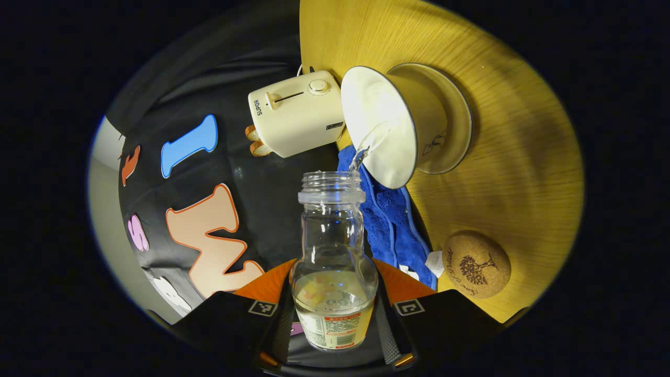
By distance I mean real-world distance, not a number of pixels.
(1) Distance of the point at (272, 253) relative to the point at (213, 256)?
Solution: 18.8 cm
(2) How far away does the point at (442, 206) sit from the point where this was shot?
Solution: 15.0 cm
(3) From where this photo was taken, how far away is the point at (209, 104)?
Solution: 37.8 cm
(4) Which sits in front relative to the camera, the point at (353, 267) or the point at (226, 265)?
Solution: The point at (353, 267)
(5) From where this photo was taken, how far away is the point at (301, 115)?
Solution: 22.5 cm
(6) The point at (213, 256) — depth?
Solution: 35.3 cm
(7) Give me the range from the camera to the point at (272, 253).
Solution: 39.4 cm
